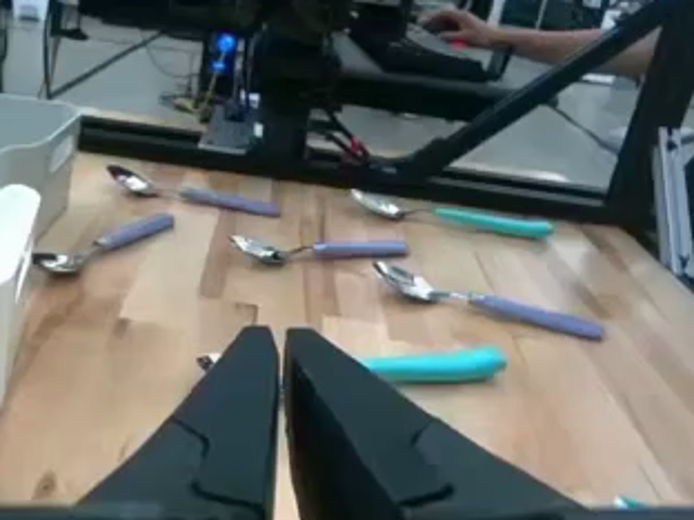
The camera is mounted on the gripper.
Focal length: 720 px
The surface at 659,196 lies at roughly 73.6 centimeters from the camera.
The surface at 663,278 appears at a camera distance of 67.3 centimeters.
The distance between the lens and the surface at 479,172 is 80.7 centimeters.
